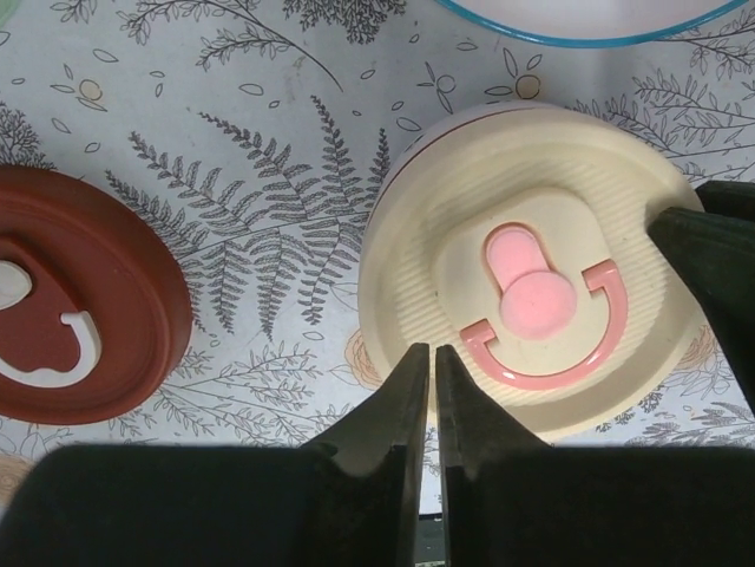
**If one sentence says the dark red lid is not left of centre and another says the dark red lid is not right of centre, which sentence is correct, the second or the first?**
the second

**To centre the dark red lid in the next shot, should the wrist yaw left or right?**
left

